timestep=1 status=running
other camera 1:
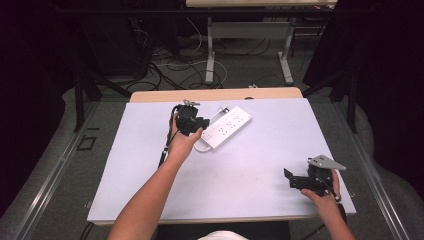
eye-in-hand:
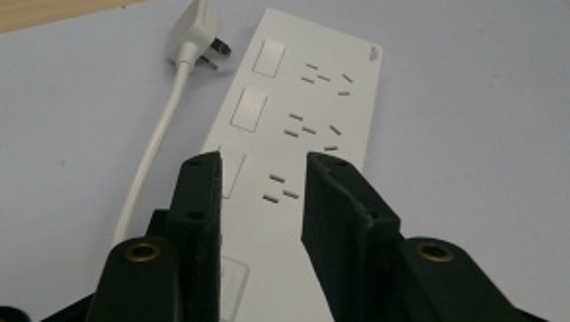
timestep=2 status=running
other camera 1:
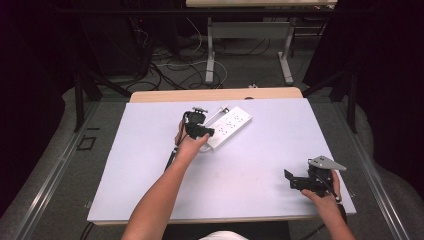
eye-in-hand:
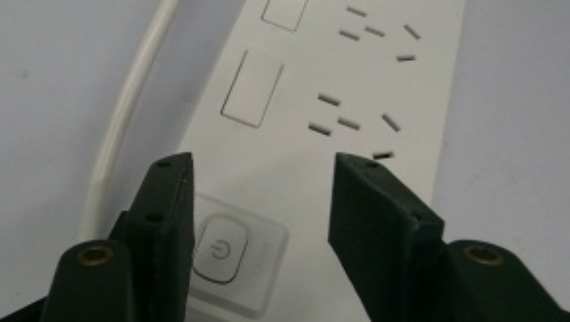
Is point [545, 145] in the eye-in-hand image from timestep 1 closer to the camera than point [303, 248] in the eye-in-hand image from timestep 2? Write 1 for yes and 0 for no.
0
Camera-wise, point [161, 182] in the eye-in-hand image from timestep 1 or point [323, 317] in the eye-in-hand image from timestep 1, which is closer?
Point [323, 317] in the eye-in-hand image from timestep 1
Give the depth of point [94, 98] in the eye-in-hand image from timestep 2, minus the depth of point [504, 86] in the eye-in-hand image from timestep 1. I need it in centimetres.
-18.6 cm
